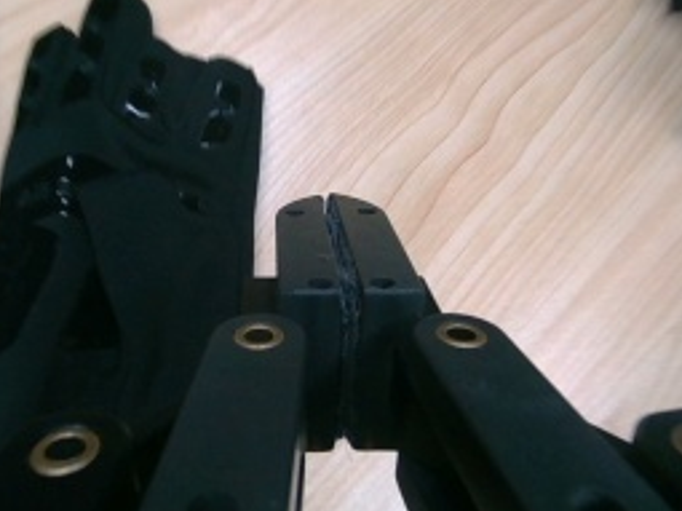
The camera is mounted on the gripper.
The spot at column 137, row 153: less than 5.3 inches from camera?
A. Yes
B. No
B
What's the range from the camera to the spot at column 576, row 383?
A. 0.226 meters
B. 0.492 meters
A
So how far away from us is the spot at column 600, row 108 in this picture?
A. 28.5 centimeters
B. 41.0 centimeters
A
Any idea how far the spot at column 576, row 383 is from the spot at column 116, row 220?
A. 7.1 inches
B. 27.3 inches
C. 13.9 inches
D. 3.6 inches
A
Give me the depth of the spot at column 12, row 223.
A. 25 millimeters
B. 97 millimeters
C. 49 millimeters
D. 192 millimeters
D
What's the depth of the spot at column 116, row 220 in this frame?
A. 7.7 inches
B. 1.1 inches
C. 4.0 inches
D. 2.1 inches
A
